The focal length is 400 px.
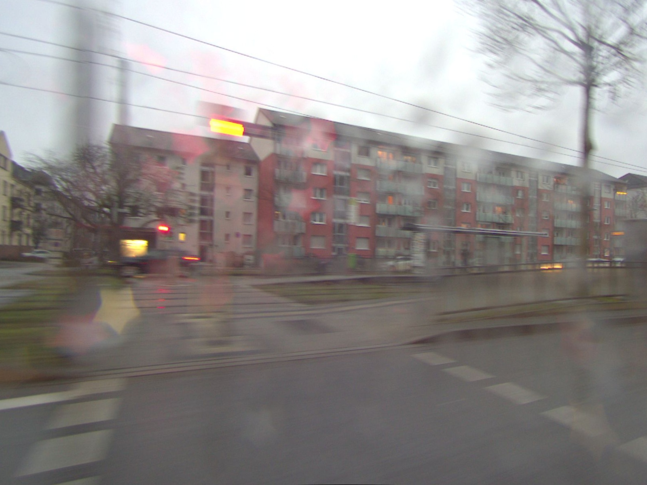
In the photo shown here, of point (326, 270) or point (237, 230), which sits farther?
point (237, 230)

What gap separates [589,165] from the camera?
9.93 m

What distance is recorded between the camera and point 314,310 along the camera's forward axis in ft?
28.7

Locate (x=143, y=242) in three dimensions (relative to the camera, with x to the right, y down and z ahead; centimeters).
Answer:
(-1866, 0, 4275)

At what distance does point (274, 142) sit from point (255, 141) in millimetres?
284

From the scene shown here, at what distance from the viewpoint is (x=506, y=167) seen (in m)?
57.0

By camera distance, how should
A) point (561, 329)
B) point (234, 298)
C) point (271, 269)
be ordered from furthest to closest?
point (271, 269) → point (234, 298) → point (561, 329)

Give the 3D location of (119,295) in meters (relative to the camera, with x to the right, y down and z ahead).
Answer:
(-5.30, 1.32, 10.74)

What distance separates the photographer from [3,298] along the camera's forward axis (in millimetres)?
9881

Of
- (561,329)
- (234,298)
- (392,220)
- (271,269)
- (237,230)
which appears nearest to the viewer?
(561,329)

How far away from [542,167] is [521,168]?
4.58 meters

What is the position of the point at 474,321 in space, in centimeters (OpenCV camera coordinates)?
(281, 141, 727)

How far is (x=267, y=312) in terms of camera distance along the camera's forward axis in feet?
27.7

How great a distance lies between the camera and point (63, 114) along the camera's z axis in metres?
5.26

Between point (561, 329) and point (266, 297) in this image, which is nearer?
point (561, 329)

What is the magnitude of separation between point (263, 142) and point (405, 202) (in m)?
46.0

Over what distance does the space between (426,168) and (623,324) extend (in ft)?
146

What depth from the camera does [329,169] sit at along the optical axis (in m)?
45.1

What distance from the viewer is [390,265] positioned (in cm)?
2170

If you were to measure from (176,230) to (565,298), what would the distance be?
134ft

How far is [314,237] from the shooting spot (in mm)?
44546

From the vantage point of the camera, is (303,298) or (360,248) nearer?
(303,298)

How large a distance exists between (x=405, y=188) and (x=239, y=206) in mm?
20141
